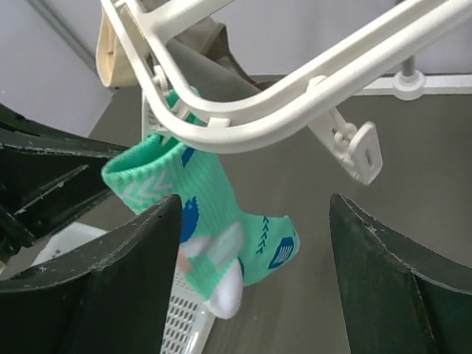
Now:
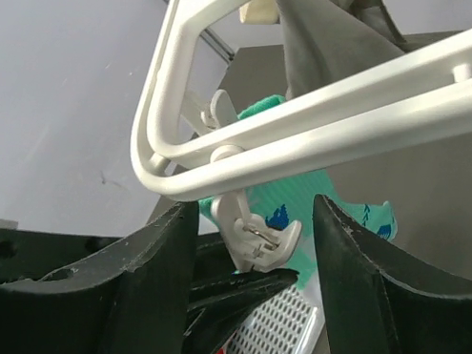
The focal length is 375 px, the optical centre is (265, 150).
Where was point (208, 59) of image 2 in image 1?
[92, 86]
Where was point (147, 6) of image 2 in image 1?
[28, 25]
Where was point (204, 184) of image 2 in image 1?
moved
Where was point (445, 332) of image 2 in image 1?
on the gripper
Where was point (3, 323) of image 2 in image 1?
on the gripper
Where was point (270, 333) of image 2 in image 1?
hidden
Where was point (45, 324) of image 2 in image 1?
on the gripper
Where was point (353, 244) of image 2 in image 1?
on the gripper
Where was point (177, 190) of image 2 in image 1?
moved
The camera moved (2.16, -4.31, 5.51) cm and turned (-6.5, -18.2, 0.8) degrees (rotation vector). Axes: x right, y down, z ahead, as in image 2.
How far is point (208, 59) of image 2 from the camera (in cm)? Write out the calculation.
Match in image 1: (92, 86)
Lens distortion: small
With the camera's turn undone = (92, 86) rotated by (6.5, 18.2, -0.8) degrees = (218, 50)
Disparity in x = 218 − 208 = 10 px
Pixels from centre = 218 − 265 = -47 px
Depth = (focal length × move right − pixels from centre × move ahead) / disparity = (375 × 2.16 − (-47) × 5.51) / 10 = (810 − (-258.97)) / 10 = 1068.97 / 10 = 106.9 cm
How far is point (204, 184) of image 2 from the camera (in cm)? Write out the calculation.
Match in image 1: it moved, so can't triangulate
Depth by eye ≈ 13.7 cm
